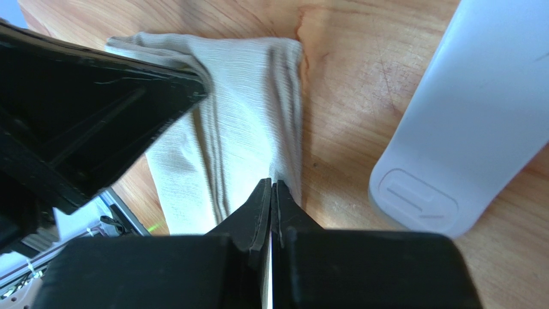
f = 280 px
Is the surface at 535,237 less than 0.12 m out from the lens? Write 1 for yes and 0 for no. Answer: 1
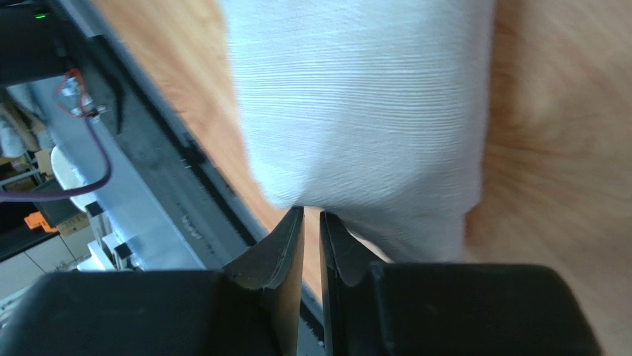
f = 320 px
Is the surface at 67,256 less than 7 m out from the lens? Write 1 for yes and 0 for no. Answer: 1
